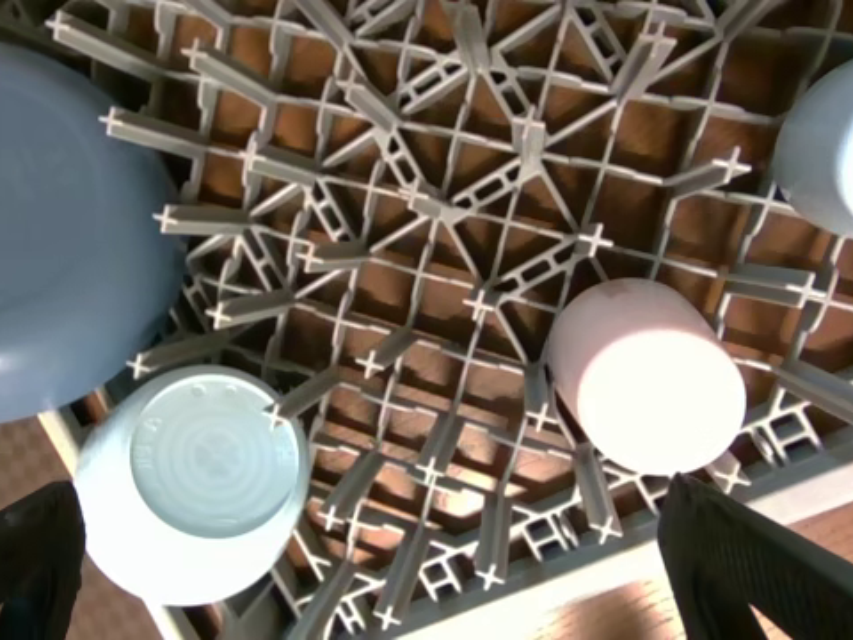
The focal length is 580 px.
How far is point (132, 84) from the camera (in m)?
0.35
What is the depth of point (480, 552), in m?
0.27
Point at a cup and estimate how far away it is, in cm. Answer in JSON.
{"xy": [649, 384], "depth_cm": 20.7}
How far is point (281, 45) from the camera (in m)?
0.32
